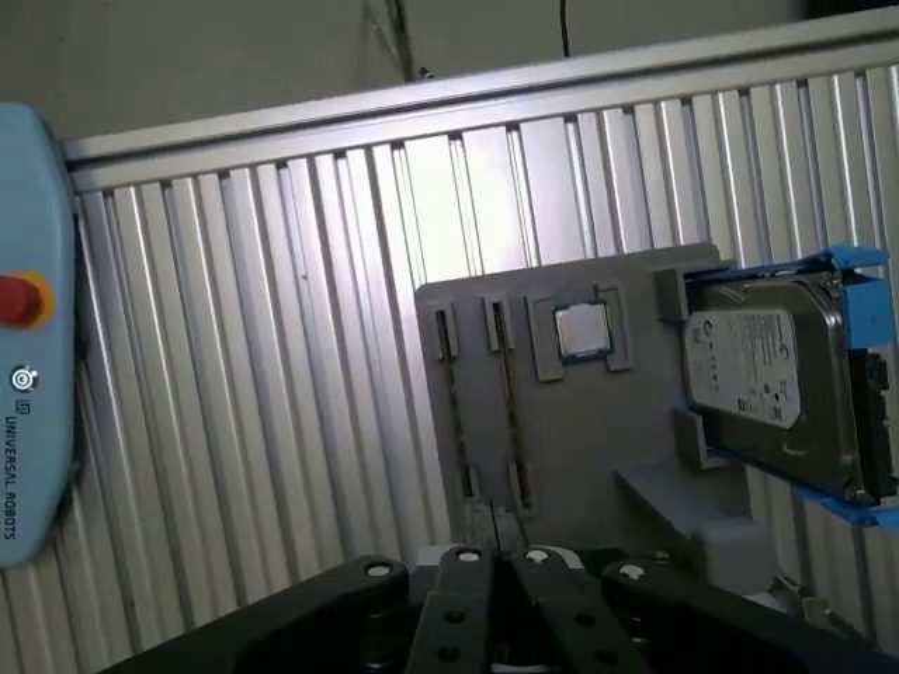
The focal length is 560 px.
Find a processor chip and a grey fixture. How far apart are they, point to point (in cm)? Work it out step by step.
Processor chip: pixel (580, 332), depth ≈ 35.9 cm
Grey fixture: pixel (562, 437), depth ≈ 37.3 cm
Difference in the image plane ≈ 7.1 cm
Depth difference = 37.3 − 35.9 = 1.4 cm
Distance = √(difference in the image plane² + depth difference²) = √(7.1² + 1.4²) = 7.2 cm
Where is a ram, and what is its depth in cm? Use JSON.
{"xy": [455, 406], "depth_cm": 37.0}
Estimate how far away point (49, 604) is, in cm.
38.4
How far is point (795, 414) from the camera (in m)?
0.258
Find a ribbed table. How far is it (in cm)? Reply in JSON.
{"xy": [252, 365], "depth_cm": 37.8}
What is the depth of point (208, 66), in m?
1.047
